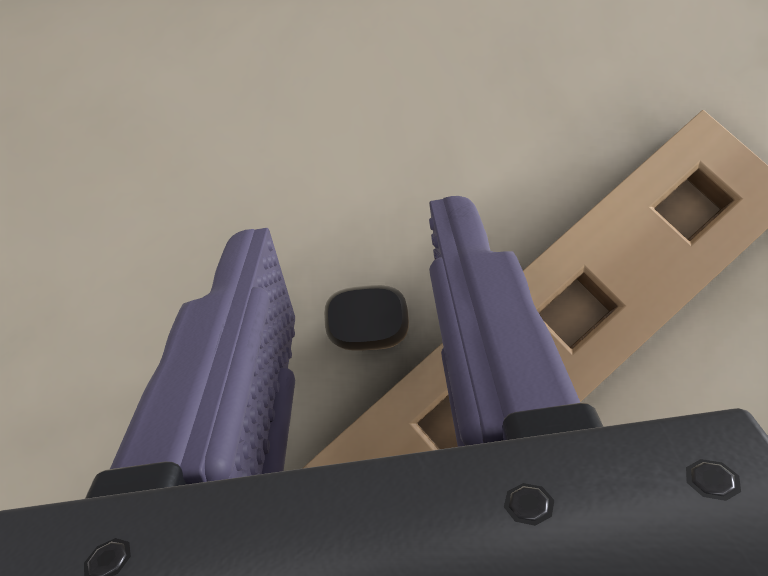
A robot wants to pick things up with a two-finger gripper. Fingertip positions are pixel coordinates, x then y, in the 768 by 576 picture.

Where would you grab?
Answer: [[373, 266], [375, 389]]

